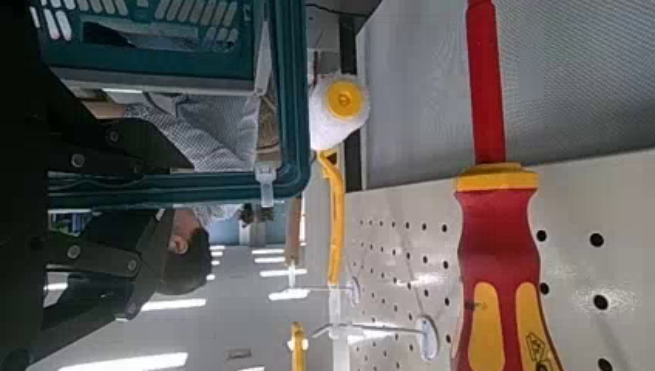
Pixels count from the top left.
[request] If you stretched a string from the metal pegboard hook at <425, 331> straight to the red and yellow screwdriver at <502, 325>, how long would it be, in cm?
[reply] The distance is about 21.5 centimetres.
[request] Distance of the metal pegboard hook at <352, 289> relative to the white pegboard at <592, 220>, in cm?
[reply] I'd say 33.8 centimetres.
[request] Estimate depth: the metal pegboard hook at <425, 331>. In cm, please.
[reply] Roughly 29.0 centimetres.
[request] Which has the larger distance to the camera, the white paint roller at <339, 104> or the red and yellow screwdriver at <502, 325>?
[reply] I think the white paint roller.
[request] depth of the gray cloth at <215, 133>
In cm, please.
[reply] I'd estimate 113.5 centimetres.
